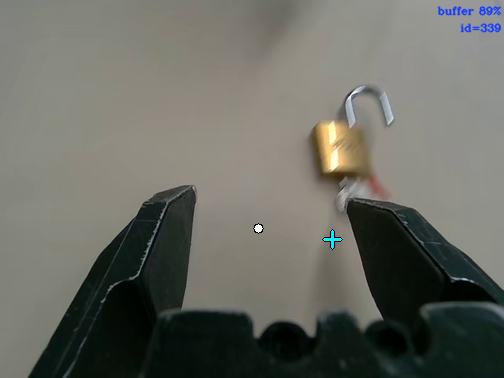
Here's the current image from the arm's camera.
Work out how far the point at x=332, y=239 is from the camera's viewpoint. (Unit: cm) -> 11.8
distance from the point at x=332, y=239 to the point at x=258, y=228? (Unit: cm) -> 3.1
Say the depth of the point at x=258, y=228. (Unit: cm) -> 10.7
